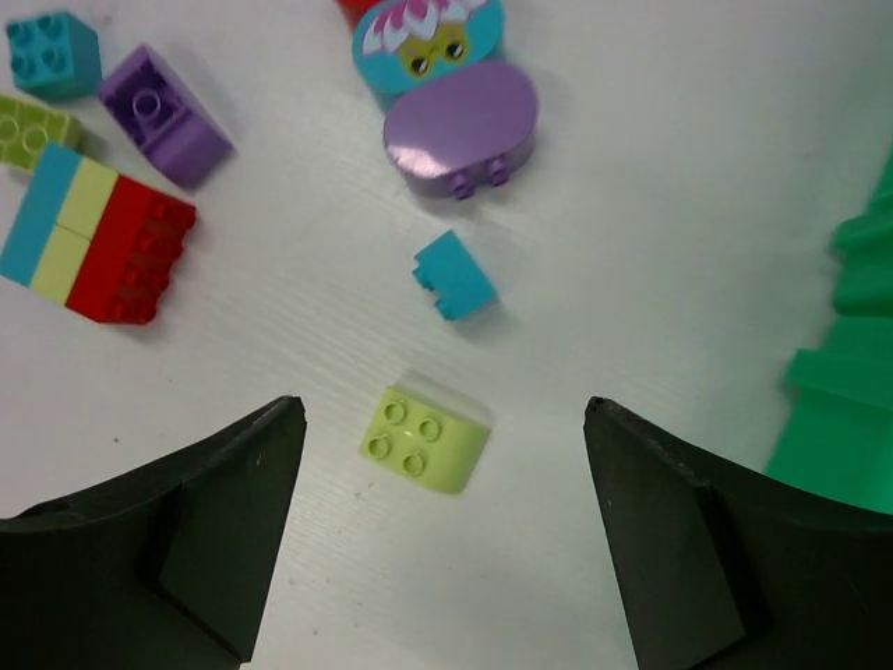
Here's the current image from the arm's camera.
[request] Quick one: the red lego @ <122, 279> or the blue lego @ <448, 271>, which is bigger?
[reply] The red lego is bigger.
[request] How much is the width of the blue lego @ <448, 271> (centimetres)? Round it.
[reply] It measures about 2 centimeters.
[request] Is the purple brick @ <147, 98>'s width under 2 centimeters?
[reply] No
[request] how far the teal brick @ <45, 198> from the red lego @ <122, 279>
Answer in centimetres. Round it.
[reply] About 5 centimeters, straight-line.
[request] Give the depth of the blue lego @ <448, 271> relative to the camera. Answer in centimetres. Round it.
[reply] I'd estimate 22 centimeters.
